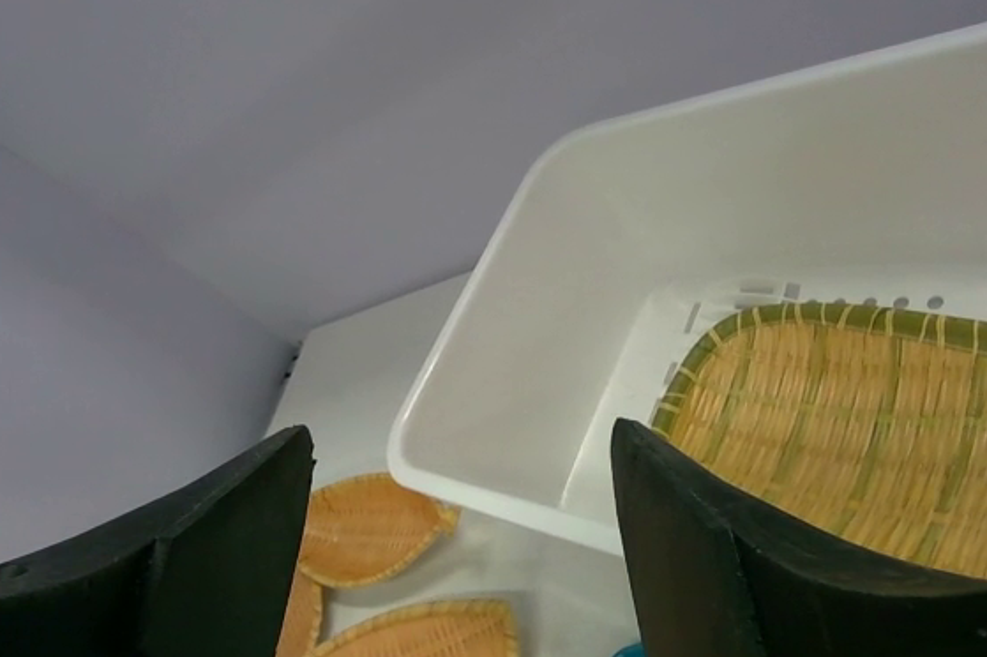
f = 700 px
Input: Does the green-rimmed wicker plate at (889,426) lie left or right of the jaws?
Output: right
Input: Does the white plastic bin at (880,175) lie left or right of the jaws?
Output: right
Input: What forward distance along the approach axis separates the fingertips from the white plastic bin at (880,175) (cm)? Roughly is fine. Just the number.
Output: 25
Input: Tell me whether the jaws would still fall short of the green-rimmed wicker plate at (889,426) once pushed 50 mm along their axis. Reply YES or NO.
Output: YES
